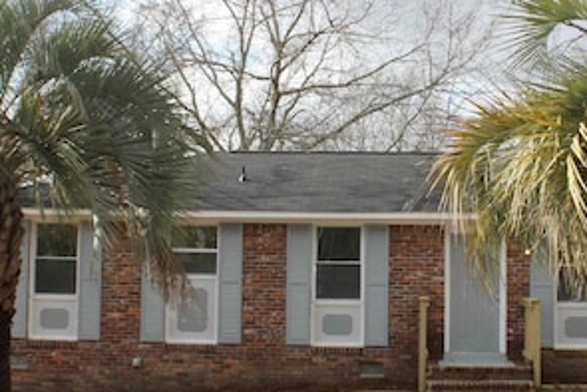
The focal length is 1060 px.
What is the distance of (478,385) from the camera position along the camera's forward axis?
14.5 m

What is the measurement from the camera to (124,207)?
10.3 m

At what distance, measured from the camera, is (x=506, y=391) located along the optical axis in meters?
14.5

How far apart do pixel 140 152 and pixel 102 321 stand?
6947mm

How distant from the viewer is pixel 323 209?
15.7 metres

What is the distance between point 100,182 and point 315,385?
21.9 feet

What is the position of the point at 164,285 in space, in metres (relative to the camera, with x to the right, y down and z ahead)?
(-1.29, 0.89, 10.74)

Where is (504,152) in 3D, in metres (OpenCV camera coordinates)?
(1.90, -0.39, 9.42)

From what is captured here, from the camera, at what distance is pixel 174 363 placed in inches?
633

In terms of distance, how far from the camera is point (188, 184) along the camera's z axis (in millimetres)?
10292

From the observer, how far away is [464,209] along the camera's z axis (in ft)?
33.0

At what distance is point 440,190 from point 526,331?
2.48 metres

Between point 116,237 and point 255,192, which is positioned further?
point 255,192

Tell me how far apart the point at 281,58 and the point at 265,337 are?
17836 millimetres

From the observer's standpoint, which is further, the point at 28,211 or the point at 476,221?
the point at 28,211

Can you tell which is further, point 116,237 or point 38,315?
point 38,315

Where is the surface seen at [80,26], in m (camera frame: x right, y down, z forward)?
(-2.03, -1.62, 10.16)

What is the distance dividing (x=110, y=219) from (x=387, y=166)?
9000 mm

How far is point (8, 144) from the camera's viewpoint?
411 inches

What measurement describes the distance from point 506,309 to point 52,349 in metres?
6.86

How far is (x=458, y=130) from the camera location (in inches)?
376
